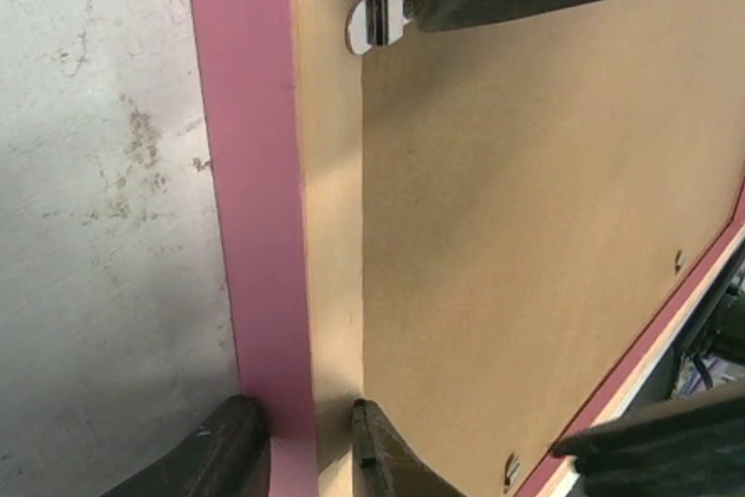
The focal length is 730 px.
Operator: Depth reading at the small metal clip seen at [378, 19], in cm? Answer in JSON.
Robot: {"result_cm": 10.8}
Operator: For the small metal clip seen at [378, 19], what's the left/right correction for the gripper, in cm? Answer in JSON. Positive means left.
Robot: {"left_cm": -1.2}
